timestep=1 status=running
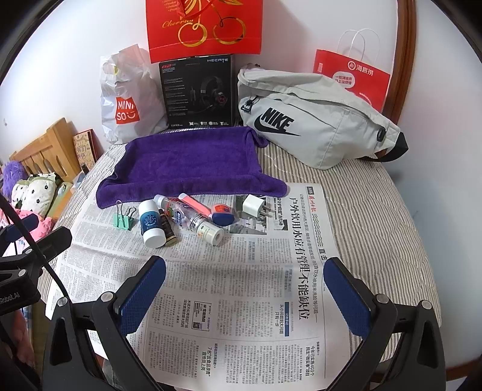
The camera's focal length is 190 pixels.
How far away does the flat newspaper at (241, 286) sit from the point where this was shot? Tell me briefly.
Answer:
Looks like 231 mm.
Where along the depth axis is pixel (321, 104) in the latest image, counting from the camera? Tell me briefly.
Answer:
Roughly 323 mm.
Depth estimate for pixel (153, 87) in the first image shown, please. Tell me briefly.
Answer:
Somewhere near 411 mm.
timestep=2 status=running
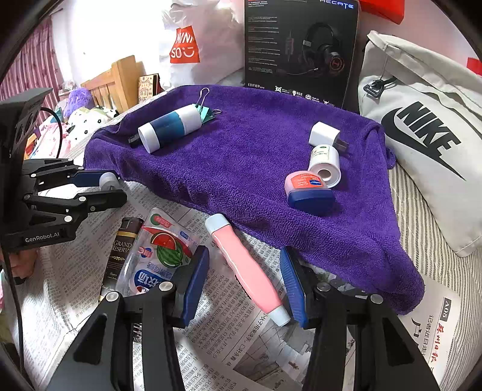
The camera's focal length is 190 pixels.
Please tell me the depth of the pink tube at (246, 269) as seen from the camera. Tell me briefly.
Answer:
106 mm.
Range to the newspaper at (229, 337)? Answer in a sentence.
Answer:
I'd say 89 mm.
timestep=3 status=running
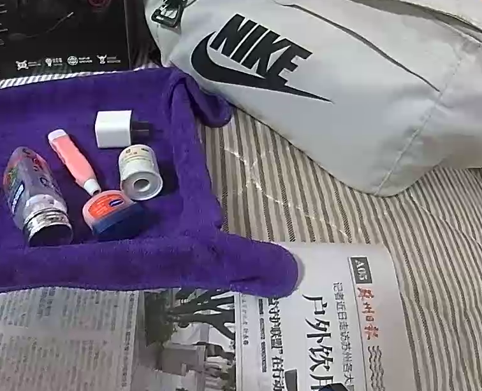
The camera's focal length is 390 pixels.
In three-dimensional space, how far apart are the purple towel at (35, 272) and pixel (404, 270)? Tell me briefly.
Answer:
roughly 256 mm
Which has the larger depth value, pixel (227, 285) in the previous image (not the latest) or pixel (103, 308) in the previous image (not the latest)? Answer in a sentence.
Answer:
That would be pixel (227, 285) in the previous image (not the latest).
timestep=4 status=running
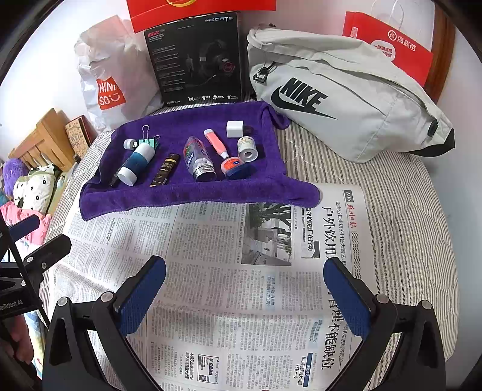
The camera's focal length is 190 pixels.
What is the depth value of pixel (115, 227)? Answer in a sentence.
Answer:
I'd estimate 242 mm.
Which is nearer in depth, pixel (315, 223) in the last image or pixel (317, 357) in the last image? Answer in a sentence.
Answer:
Pixel (317, 357) in the last image is closer.
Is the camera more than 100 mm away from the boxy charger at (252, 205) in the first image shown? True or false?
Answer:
true
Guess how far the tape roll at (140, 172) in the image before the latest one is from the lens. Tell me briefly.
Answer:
Around 261 mm.
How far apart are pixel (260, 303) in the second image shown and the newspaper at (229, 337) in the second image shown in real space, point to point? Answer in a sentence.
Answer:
It comes to 29 mm.
